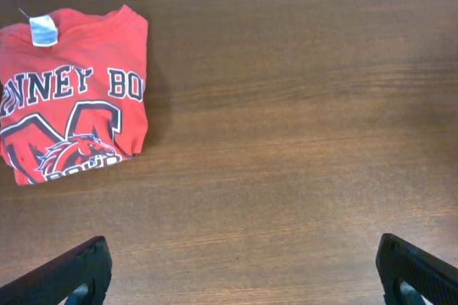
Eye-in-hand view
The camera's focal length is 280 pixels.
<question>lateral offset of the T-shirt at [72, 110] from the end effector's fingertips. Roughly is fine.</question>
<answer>left 0.19 m</answer>
